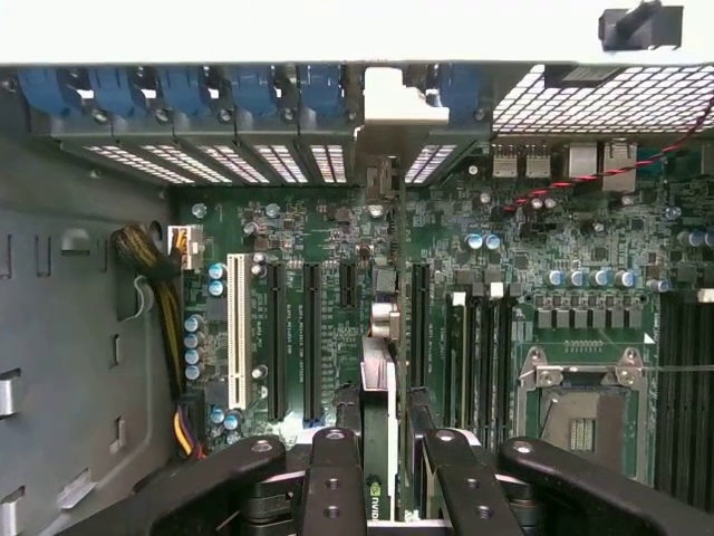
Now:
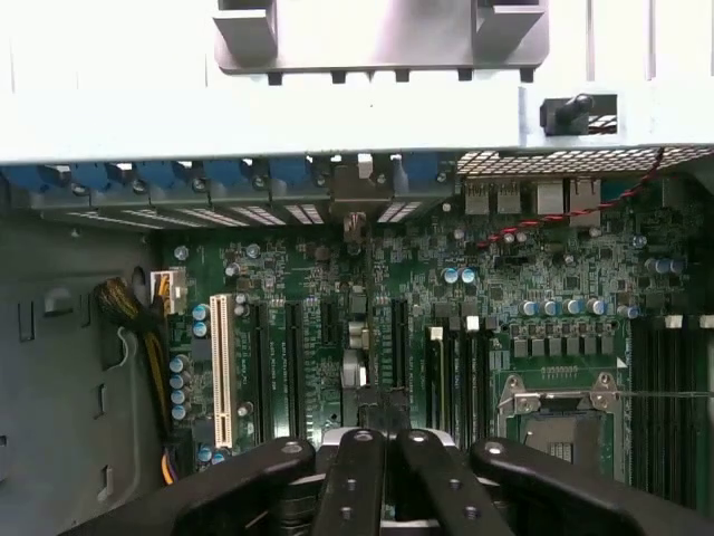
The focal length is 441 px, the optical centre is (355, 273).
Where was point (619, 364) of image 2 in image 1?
[647, 340]
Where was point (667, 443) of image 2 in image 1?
[694, 424]
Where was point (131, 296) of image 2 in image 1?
[149, 243]
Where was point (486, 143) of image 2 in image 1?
[538, 58]
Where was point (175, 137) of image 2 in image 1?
[207, 40]
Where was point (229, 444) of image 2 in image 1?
[242, 406]
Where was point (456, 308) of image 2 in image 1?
[480, 276]
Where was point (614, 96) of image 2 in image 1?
[679, 8]
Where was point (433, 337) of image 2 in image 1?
[455, 303]
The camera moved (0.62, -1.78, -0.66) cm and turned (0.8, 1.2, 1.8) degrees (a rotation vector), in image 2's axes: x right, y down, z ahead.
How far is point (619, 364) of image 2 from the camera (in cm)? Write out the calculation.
In image 1: (647, 340)
Lens distortion: small
With the camera's turn undone = (647, 340) rotated by (-0.8, -1.2, -1.8) degrees = (636, 336)
Disparity in y = 336 - 364 = -28 px
Pixels from centre = 336 - 273 = 63 px
Depth = (focal length * move down - pixels from centre * move ahead) / disparity = (441 * (-1.78) - 63 * (-0.66)) / (-28) = (-784.98 - (-41.58)) / (-28) = -743.4 / (-28) = 26.6 cm
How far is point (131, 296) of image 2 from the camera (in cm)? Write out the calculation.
In image 1: (149, 243)
Lens distortion: small
With the camera's turn undone = (149, 243) rotated by (-0.8, -1.2, -1.8) degrees = (137, 256)
Disparity in y = 256 - 296 = -40 px
Pixels from centre = 256 - 273 = -17 px
Depth = (focal length * move down - pixels from centre * move ahead) / disparity = (441 * (-1.78) - (-17) * (-0.66)) / (-40) = (-784.98 - 11.22) / (-40) = -796.2 / (-40) = 19.9 cm
